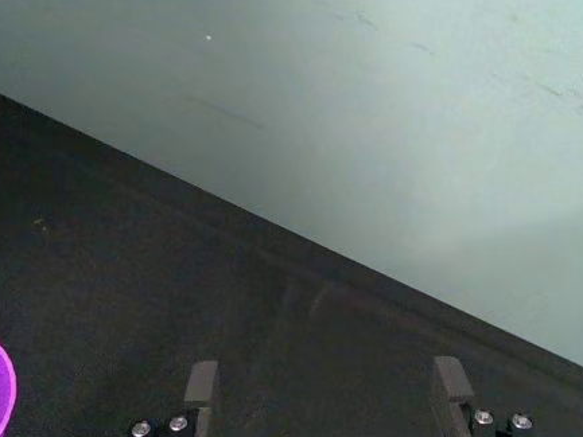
lens-to-point 539,391 distance:
14 inches.
front-most of point 115,164, point 416,143:
Point 115,164.
point-to-point distance point 539,391–point 509,148:
14 inches.
spatial distance point 416,143 to point 115,164:
15 inches.
